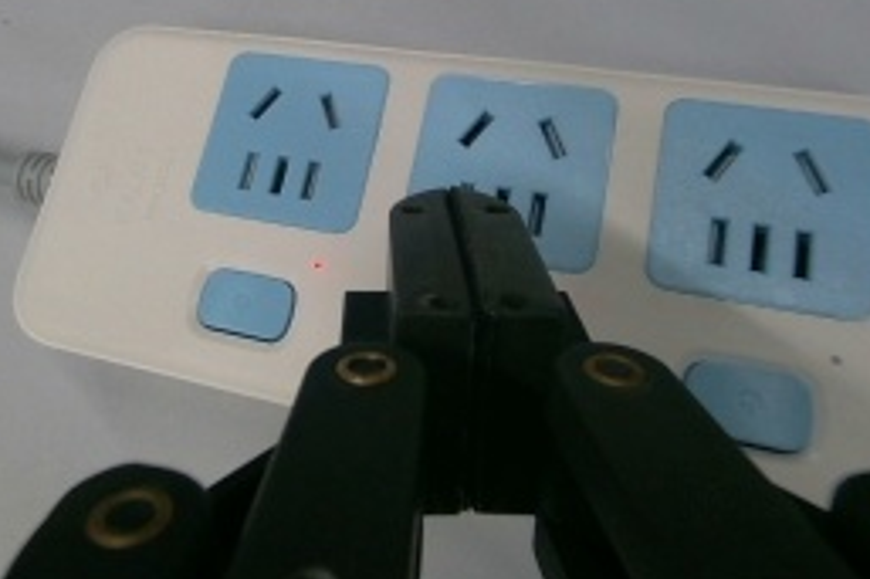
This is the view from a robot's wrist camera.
Q: Is it wrong to say the power strip isn't to the right of the small blue button at [245, 303]?
A. yes B. no
A: A. yes
Q: Looking from the camera, on which side of the small blue button at [245, 303] would you fail to find the power strip, right or left?
A. right B. left
A: B. left
